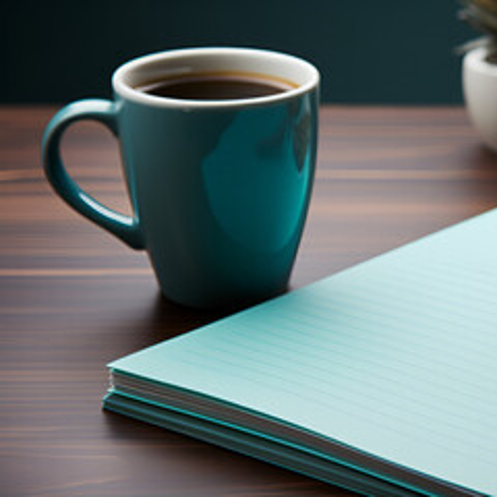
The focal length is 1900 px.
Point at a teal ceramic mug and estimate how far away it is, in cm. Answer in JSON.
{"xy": [206, 168], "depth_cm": 78.2}
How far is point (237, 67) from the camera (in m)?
0.840
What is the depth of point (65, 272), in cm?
87.4
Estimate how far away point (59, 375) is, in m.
0.767
